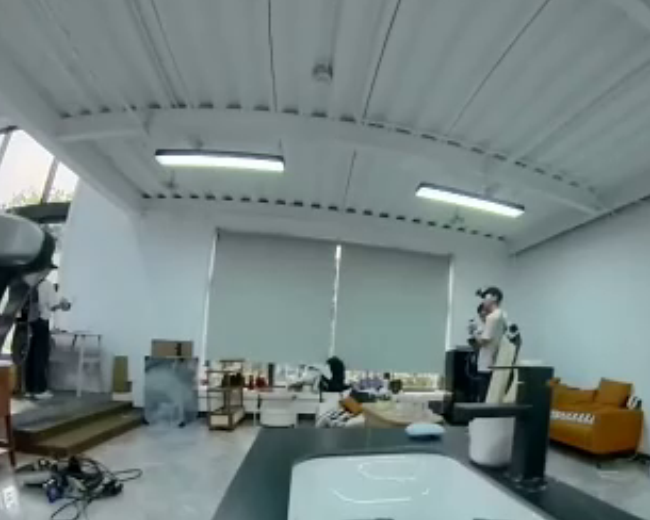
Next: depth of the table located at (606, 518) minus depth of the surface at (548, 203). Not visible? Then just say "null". About -3.08 m
